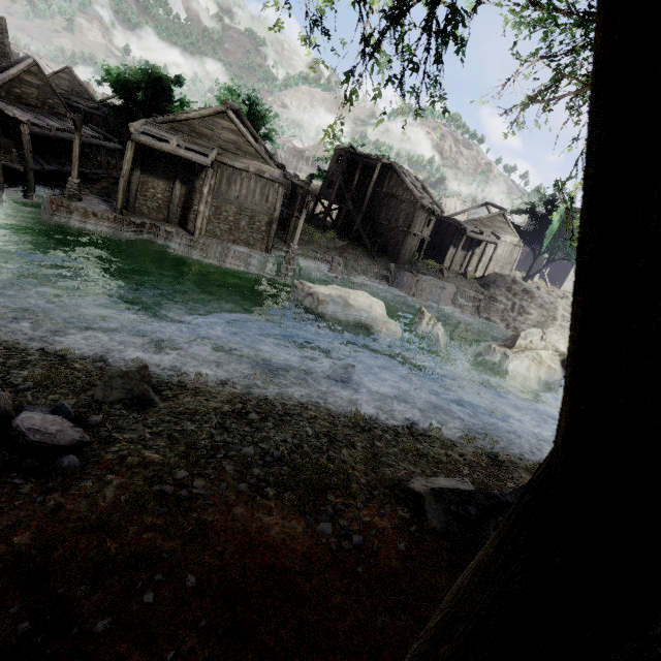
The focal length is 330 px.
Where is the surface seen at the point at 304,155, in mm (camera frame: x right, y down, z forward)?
(-5723, -38038, 71812)

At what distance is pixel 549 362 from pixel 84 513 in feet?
67.0

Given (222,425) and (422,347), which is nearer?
(222,425)

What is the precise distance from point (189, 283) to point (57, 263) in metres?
5.56

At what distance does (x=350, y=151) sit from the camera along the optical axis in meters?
35.8

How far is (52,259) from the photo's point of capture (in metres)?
15.1

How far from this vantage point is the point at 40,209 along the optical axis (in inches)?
847

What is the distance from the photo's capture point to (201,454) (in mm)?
5410

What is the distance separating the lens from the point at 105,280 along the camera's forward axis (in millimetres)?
14773

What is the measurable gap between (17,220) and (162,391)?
63.9 ft

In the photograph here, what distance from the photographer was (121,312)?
1205cm

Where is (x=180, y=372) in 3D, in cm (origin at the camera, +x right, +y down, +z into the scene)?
(-387, 108, 851)

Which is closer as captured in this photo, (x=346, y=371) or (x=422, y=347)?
(x=346, y=371)

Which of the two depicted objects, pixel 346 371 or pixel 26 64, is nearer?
pixel 346 371

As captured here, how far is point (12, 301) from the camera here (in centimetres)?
1052

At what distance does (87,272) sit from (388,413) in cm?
1476

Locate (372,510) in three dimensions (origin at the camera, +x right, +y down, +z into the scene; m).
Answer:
(0.65, 2.80, 5.14)

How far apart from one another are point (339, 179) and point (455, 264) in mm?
17778

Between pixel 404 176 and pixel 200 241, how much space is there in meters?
23.0

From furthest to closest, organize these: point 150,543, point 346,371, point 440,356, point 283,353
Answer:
1. point 440,356
2. point 283,353
3. point 346,371
4. point 150,543

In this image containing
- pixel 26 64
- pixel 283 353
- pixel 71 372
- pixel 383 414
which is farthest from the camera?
pixel 26 64

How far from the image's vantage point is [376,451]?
718cm

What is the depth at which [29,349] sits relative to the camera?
7.66 m
